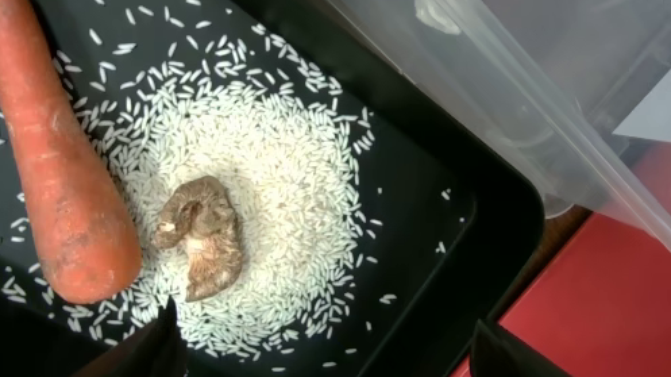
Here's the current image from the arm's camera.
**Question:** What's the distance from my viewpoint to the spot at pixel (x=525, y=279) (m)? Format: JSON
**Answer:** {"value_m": 0.248}

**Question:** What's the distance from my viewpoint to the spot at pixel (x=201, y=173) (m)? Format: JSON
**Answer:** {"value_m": 0.196}

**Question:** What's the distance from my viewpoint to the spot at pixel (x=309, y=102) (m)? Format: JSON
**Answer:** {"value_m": 0.202}

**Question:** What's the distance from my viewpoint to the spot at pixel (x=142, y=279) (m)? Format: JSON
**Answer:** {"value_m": 0.199}

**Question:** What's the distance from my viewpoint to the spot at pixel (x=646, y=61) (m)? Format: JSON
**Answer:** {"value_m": 0.234}

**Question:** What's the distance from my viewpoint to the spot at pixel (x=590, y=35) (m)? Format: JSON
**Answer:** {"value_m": 0.226}

